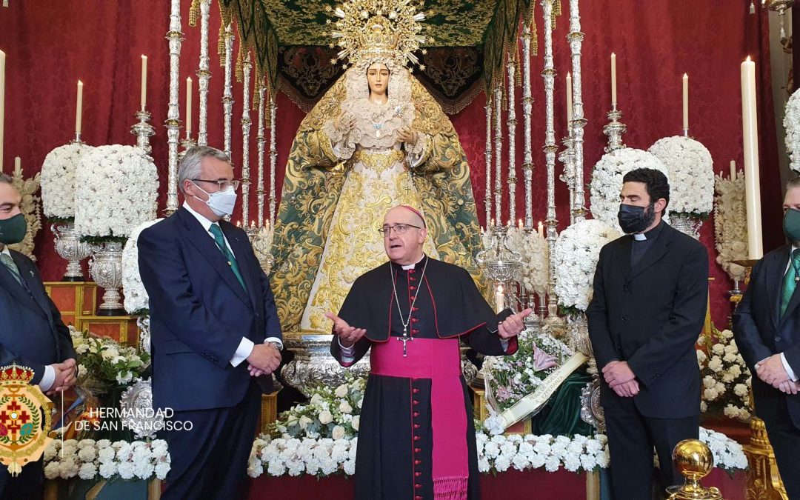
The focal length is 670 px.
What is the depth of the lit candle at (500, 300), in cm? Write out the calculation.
Edge pixels: (498, 283), (500, 312)
Actual size ≈ 19.5 cm
Size in pixels = √((500 − 498)² + (312 − 283)²) = 29 px
Distance from the camera = focal length × actual size / size in pixels = 670 × 19.5 / 29 = 450.5 cm
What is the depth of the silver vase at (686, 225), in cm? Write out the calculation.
Edge pixels: (669, 218), (700, 229)
Actual size ≈ 28.3 cm
Size in pixels = √((700 − 669)² + (229 − 218)²) = 33 px
Distance from the camera = focal length × actual size / size in pixels = 670 × 28.3 / 33 = 574.6 cm
